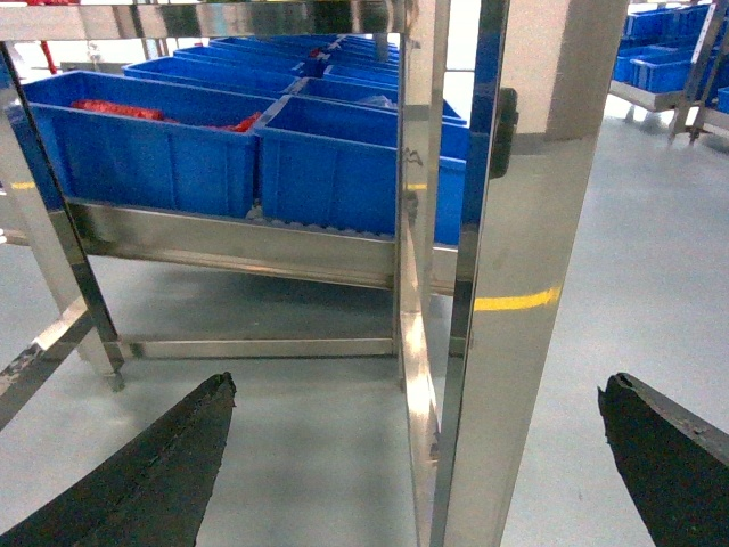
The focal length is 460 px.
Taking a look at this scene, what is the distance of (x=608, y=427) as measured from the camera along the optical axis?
0.097m

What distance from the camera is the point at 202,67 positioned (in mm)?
1415

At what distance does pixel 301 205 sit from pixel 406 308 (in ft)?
0.931

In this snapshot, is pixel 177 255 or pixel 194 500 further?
pixel 177 255

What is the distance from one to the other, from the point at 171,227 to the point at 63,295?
226mm

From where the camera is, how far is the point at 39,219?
2.315 ft

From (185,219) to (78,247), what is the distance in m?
0.176

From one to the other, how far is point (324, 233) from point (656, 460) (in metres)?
0.793

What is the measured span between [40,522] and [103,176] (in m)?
0.917

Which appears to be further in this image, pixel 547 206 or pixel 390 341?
pixel 390 341

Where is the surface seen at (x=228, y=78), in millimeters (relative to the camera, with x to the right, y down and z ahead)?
(-447, -640, 1415)

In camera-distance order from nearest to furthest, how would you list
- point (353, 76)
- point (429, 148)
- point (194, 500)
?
point (194, 500) → point (429, 148) → point (353, 76)

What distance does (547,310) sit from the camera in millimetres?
204

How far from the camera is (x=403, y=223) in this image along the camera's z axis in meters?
0.721

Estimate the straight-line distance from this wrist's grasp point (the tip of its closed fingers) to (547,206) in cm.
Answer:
11.3

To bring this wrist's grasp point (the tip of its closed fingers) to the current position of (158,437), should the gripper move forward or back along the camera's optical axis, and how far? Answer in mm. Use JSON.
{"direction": "back", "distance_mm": 21}

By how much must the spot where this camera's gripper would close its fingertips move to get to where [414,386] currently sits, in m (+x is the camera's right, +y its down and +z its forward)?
(0.049, 0.122, 0.547)

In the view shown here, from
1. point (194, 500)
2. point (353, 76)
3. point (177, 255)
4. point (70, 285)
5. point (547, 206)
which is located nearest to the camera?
point (194, 500)

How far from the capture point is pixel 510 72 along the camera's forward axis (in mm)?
158

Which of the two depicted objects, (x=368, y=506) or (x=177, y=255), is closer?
(x=368, y=506)

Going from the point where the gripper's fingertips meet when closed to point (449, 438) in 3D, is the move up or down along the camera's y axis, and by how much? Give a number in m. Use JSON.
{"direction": "down", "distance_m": 0.065}

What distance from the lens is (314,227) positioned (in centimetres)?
87.7

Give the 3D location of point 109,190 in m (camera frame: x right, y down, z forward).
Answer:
(-0.488, -0.174, 0.849)

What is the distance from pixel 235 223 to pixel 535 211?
2.386 feet

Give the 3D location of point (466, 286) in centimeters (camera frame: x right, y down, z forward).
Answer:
(4.2, 0.1, 20.7)

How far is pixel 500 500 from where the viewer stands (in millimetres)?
302

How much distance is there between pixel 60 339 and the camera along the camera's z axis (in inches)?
28.43
